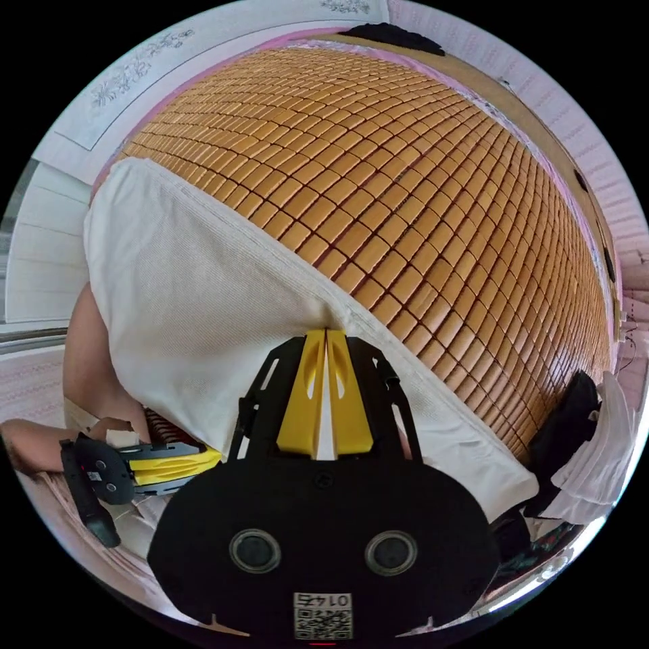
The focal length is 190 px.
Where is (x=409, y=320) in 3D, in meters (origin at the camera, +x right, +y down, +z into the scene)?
(0.083, -0.008, 0.170)

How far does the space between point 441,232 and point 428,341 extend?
0.12 m

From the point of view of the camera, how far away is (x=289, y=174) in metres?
0.17

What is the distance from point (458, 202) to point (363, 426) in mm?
258

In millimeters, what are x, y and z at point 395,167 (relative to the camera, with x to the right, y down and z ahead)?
(84, -185, 162)

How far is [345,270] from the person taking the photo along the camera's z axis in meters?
0.17

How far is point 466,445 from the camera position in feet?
0.58

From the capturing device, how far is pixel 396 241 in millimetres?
168

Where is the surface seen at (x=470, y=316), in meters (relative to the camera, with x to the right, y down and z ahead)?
(0.161, -0.012, 0.170)

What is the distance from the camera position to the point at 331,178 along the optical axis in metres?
0.17

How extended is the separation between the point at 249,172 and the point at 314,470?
0.865 feet

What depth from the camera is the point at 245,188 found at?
0.544 feet

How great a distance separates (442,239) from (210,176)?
0.28 m

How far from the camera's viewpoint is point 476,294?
17.0cm

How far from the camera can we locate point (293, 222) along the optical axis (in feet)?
0.55

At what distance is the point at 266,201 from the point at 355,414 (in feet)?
0.68

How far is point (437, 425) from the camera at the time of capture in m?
0.17

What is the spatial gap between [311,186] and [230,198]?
3.57 inches
